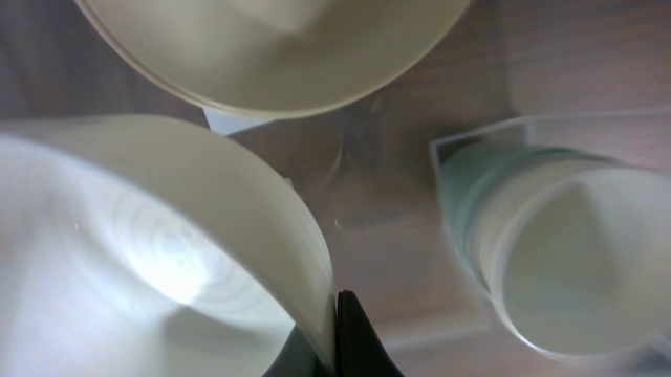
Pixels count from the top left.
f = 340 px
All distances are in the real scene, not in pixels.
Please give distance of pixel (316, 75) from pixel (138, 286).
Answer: 0.127 m
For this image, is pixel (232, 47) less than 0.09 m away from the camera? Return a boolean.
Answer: False
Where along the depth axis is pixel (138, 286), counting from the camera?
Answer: 0.128 m
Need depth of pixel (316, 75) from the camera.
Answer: 0.179 m
